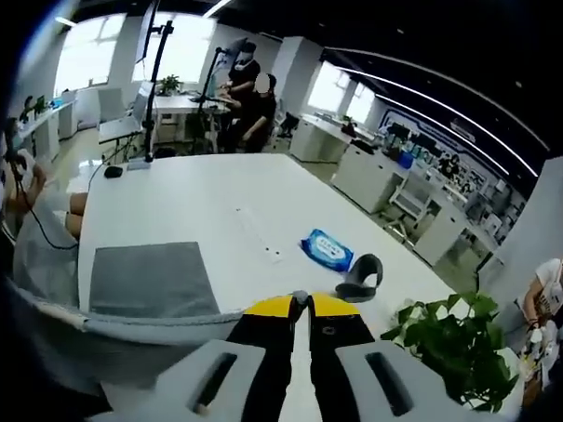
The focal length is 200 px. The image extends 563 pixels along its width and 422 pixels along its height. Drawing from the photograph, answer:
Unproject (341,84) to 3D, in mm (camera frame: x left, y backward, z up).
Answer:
(-1821, -5092, 4051)

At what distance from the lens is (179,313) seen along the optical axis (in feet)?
1.14

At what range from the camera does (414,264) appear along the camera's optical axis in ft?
2.34

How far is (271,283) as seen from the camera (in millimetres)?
494

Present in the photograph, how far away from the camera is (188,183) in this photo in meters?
0.74

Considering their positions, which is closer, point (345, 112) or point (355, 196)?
point (355, 196)

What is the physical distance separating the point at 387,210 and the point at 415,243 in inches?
30.99

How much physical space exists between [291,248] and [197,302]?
0.34 meters

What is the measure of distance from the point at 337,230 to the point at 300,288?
1.161ft

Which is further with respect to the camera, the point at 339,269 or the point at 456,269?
the point at 456,269

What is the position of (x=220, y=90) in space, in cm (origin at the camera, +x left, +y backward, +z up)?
(70.6, -180.6, 132.2)

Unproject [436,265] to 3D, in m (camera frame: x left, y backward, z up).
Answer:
(-2.219, -2.101, -0.810)

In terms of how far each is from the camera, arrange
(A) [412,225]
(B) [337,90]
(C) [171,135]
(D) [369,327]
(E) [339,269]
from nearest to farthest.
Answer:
(D) [369,327], (E) [339,269], (A) [412,225], (C) [171,135], (B) [337,90]

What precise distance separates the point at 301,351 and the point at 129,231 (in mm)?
569

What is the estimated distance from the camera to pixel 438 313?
290mm

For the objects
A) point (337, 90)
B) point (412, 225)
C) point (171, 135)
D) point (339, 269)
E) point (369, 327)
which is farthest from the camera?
point (337, 90)

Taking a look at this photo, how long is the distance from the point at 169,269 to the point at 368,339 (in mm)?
497

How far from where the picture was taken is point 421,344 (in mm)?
237

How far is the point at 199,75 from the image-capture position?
354.2 cm

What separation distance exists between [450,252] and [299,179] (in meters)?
3.39

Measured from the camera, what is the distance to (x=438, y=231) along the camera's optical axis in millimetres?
1890

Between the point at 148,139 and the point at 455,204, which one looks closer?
the point at 148,139

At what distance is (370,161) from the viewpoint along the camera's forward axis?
8.114ft
